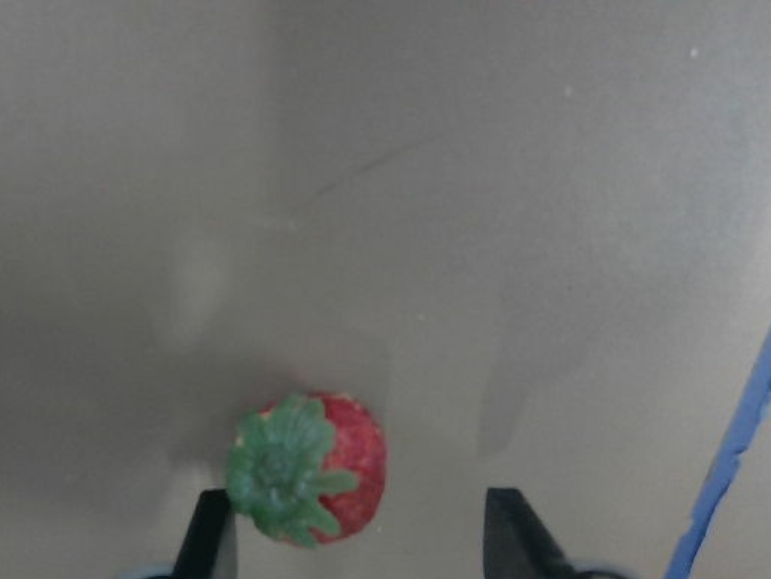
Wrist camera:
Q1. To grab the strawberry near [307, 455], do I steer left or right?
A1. left

